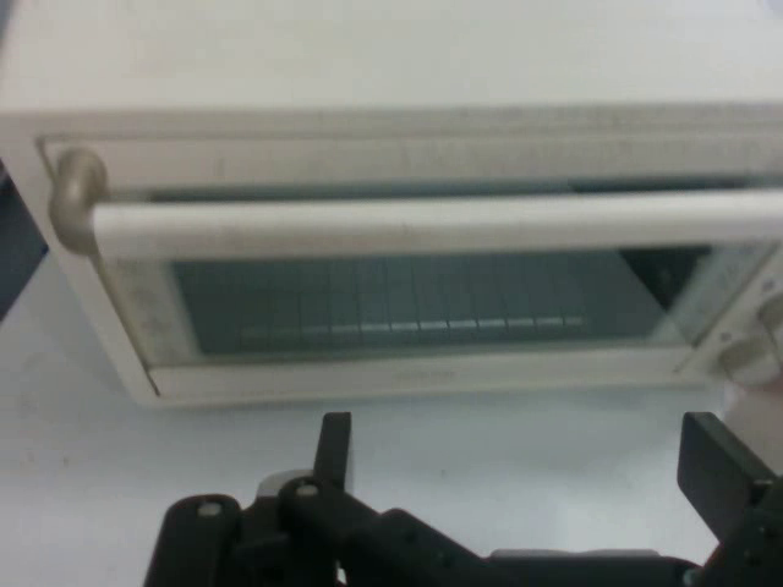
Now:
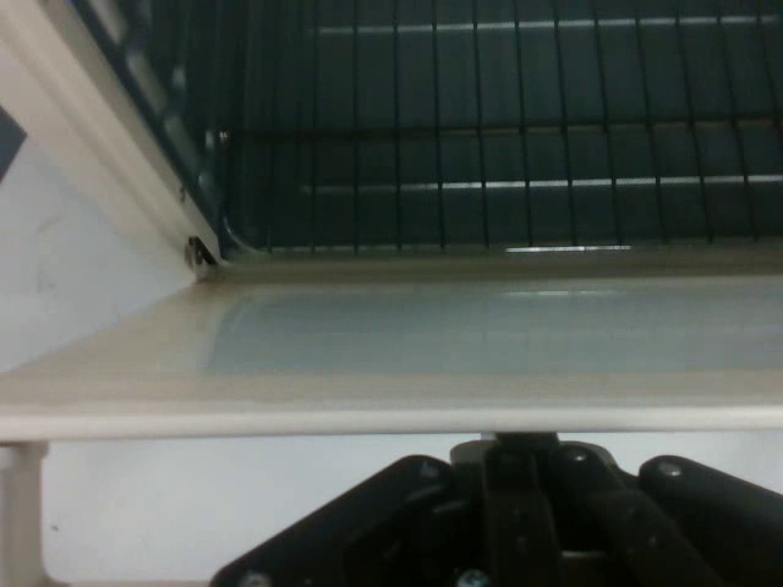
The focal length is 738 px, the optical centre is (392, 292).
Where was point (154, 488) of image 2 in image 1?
[113, 546]
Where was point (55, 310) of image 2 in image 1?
[40, 413]
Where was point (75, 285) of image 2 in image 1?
[57, 395]
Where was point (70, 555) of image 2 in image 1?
out of view
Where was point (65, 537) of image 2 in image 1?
out of view
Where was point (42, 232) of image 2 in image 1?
[33, 357]
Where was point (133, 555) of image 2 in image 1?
out of view
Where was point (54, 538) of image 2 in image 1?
out of view
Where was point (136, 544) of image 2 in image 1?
out of view
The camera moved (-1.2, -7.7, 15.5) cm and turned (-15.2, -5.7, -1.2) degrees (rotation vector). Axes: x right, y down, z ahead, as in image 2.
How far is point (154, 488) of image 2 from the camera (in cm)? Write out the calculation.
In image 1: (113, 546)
Lens distortion: small
Without the rotation = (113, 546) rotated by (15.2, 5.7, 1.2) degrees = (203, 332)
Parallax in y = 332 - 488 = -156 px
Pixels from centre = 332 - 292 = 40 px
Depth = (focal length · move down - pixels from centre · move ahead) / parallax = (738 · (-7.7) - 40 · 15.5) / (-156) = (-5682.6 - 620) / (-156) = -6302.6 / (-156) = 40.4 cm
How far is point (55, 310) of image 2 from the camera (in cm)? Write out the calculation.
In image 1: (40, 413)
Lens distortion: small
Without the rotation = (40, 413) rotated by (15.2, 5.7, 1.2) degrees = (128, 209)
Parallax in y = 209 - 310 = -101 px
Pixels from centre = 209 - 292 = -83 px
Depth = (focal length · move down - pixels from centre · move ahead) / parallax = (738 · (-7.7) - (-83) · 15.5) / (-101) = (-5682.6 - (-1286.5)) / (-101) = -4396.1 / (-101) = 43.5 cm
